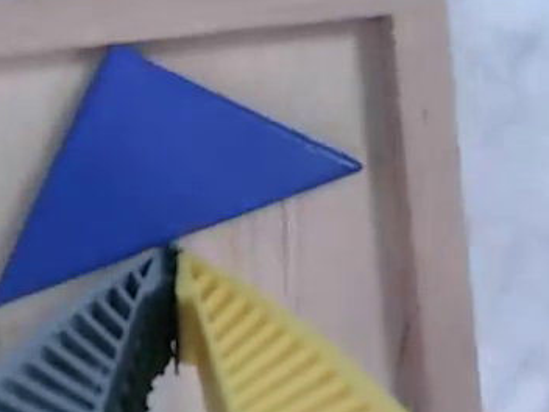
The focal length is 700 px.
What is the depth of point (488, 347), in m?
0.134
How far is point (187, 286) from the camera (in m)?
0.114
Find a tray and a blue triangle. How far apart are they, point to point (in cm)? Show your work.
Tray: pixel (423, 164), depth ≈ 12.9 cm
Blue triangle: pixel (162, 170), depth ≈ 12.3 cm
Gap in the image plane ≈ 4.7 cm
Depth gap = 12.9 − 12.3 = 0.6 cm
Total distance = √(gap in the image plane² + depth gap²) = √(4.7² + 0.6²) = 4.7 cm
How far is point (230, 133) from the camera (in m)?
0.123
